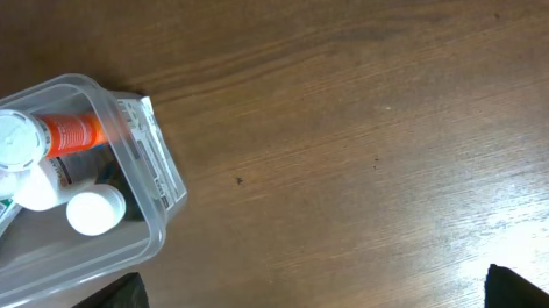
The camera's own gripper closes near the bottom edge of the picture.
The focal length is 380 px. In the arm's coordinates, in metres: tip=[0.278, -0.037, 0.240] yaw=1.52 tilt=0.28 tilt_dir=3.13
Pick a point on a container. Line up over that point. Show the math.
Container: at (45, 259)
Going straight down, the gripper lands at: (304, 152)
Error right in the picture ≈ -0.255 m
Error up in the picture ≈ -0.109 m
Picture right, in the arm's axes = (cos(yaw), sin(yaw)) = (cos(1.52), sin(1.52)) = (0.051, 0.999)
Picture up, in the arm's axes = (-sin(yaw), cos(yaw)) = (-0.999, 0.051)
Move = error right × picture right + error up × picture up = -0.255 × (0.051, 0.999) + (-0.109) × (-0.999, 0.051) = (0.096, -0.260) m
Target = tip + move = (0.278, -0.037) + (0.096, -0.260) = (0.374, -0.297) m
Length of the move = √(0.096² + (-0.260)²) = 0.277 m
Lined up to begin with (within 0.02 m)? 0.277 ≥ 0.02, so no
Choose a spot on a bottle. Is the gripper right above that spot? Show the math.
Bottle: at (22, 138)
Going straight down, the gripper lands at: (304, 152)
Error right in the picture ≈ -0.154 m
Error up in the picture ≈ 0.026 m
Picture right, in the arm's axes = (cos(yaw), sin(yaw)) = (cos(1.52), sin(1.52)) = (0.051, 0.999)
Picture up, in the arm's axes = (-sin(yaw), cos(yaw)) = (-0.999, 0.051)
Move = error right × picture right + error up × picture up = -0.154 × (0.051, 0.999) + 0.026 × (-0.999, 0.051) = (-0.034, -0.153) m
Target = tip + move = (0.278, -0.037) + (-0.034, -0.153) = (0.244, -0.190) m
Length of the move = √((-0.034)² + (-0.153)²) = 0.157 m
Lined up (within 0.02 m)? 0.157 ≥ 0.02, so no
